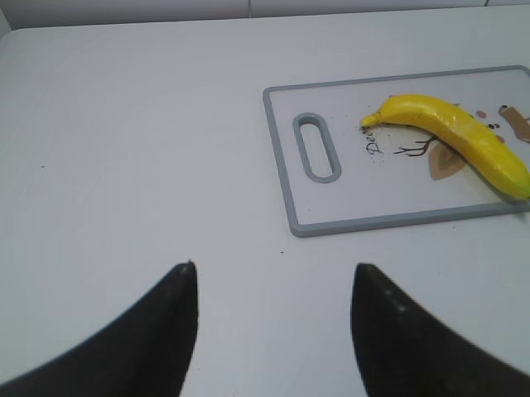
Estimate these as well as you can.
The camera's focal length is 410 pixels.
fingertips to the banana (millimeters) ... 396
